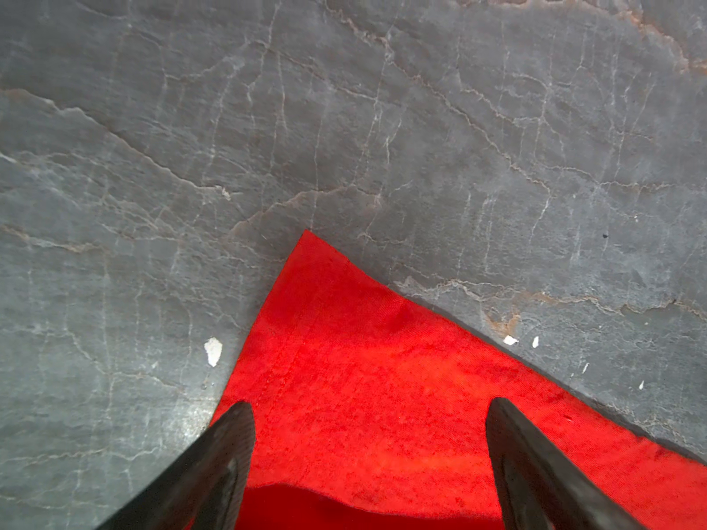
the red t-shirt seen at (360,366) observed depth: 12.8 centimetres
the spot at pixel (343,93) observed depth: 11.4 centimetres
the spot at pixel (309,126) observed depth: 11.4 centimetres
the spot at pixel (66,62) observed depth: 10.2 centimetres
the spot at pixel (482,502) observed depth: 14.2 centimetres
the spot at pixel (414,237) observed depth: 12.5 centimetres
